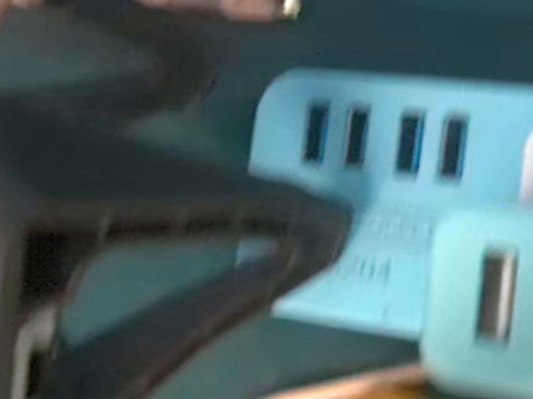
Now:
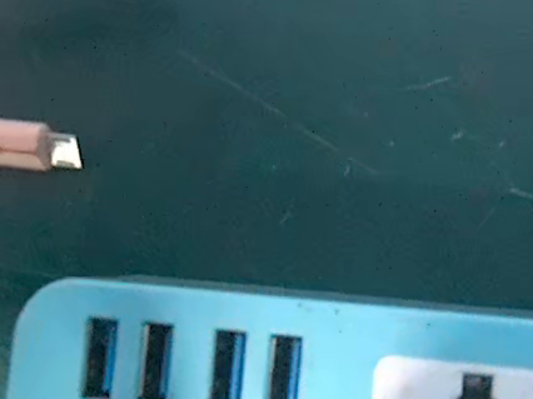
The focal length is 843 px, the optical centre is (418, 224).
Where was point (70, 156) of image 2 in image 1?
[294, 5]
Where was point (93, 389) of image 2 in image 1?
[310, 156]
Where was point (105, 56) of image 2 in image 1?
out of view
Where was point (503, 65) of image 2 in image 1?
out of view
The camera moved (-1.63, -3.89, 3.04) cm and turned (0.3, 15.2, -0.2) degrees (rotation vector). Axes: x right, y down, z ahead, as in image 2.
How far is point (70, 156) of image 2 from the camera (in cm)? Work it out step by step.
In image 1: (294, 5)
Lens distortion: small, but non-square pixels can throw off triangulation
Estimated depth ≈ 17.5 cm
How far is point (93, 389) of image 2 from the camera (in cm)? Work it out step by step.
In image 1: (310, 156)
Lens distortion: small, but non-square pixels can throw off triangulation
Estimated depth ≈ 14.5 cm
